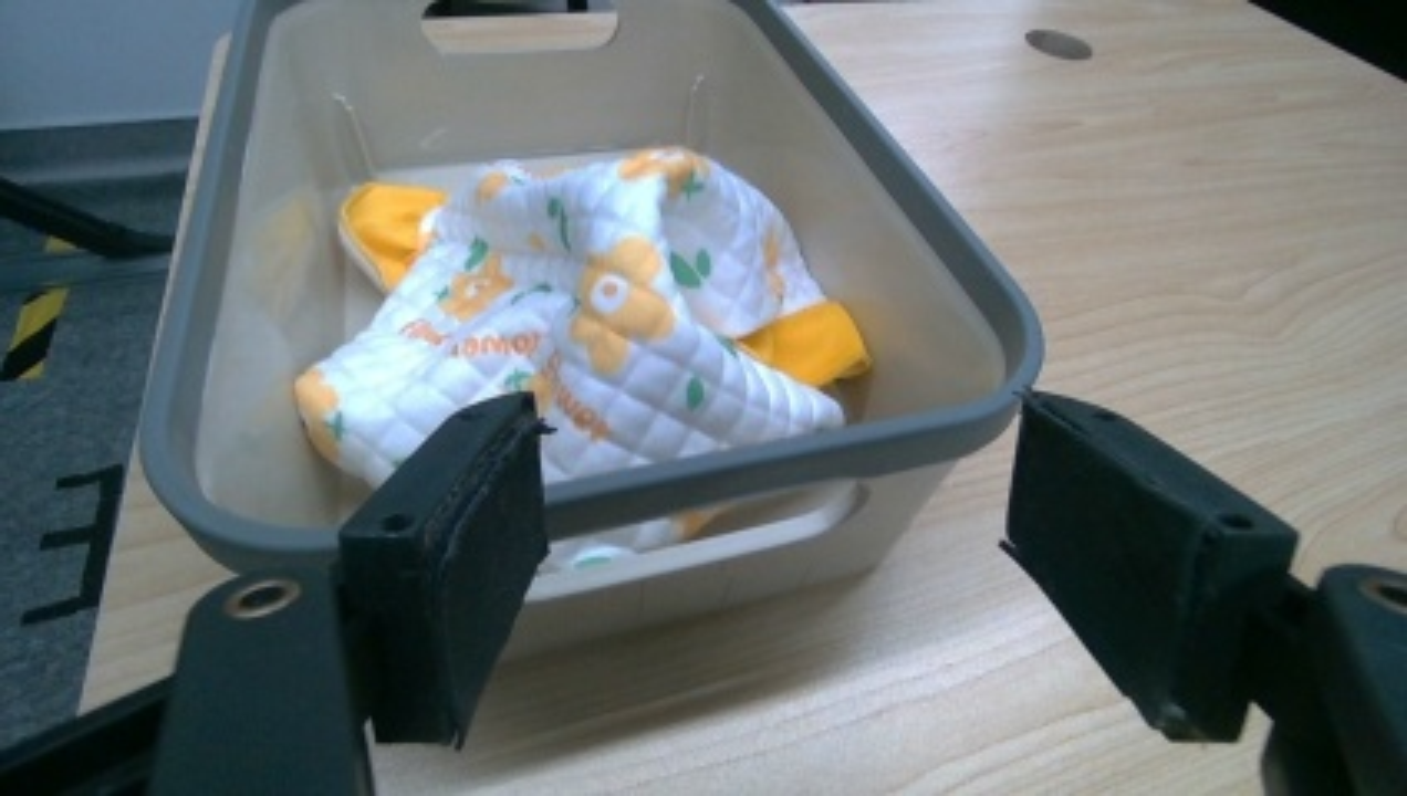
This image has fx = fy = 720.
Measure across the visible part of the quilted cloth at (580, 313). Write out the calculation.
Physical size ≈ 16.4 cm
Endpoints: (336, 349), (815, 280)
Apparent size = √((815 - 336)² + (349 - 280)²) = 484 px
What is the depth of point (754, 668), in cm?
20.4
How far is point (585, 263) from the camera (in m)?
0.174
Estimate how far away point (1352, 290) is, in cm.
35.4
